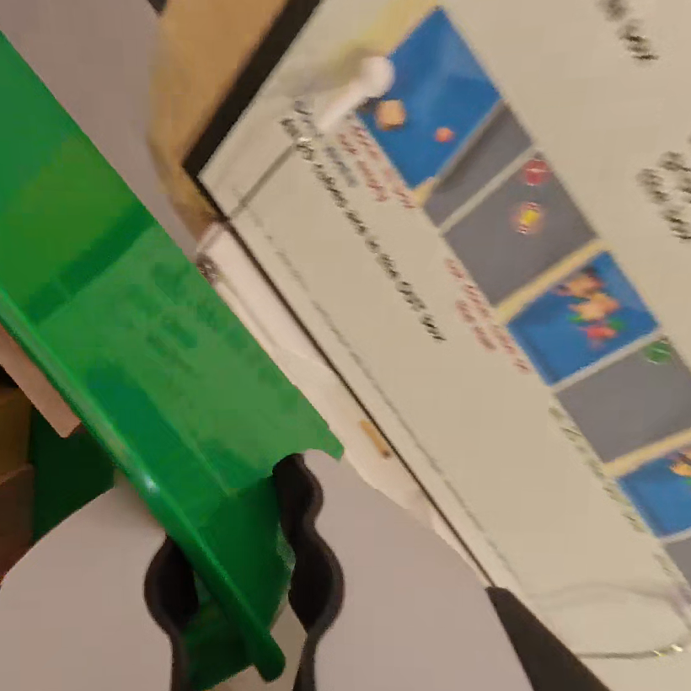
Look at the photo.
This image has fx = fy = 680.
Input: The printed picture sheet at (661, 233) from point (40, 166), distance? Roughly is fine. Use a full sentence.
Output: Measured point to point, the printed picture sheet at (661, 233) and point (40, 166) are 16 centimeters apart.
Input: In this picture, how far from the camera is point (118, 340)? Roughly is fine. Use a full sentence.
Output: From the viewpoint of this photo, point (118, 340) is 12 centimeters away.
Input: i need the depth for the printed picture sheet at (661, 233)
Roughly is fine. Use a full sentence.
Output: The range from the camera to the printed picture sheet at (661, 233) is 22 centimeters.
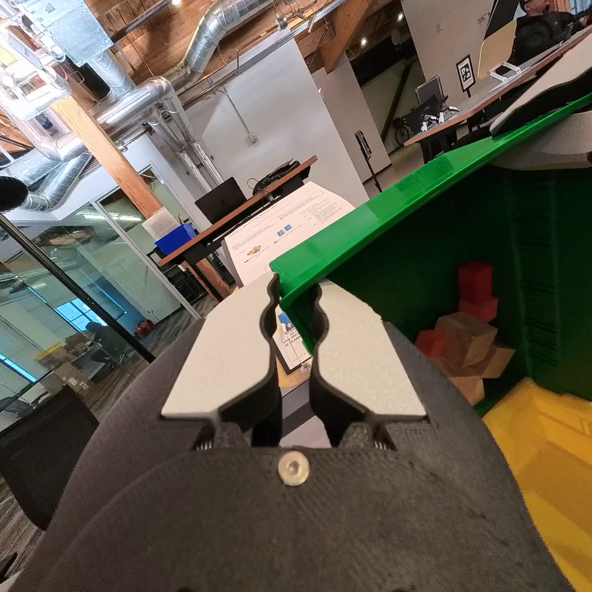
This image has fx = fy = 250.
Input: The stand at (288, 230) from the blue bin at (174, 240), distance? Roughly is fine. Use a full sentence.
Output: Measured point to point, the stand at (288, 230) and the blue bin at (174, 240) are 126 centimeters apart.
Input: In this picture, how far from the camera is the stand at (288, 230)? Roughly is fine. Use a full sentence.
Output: From the viewpoint of this photo, the stand at (288, 230) is 56 centimeters away.
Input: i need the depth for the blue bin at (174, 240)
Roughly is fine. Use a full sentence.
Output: The range from the camera to the blue bin at (174, 240) is 155 centimeters.
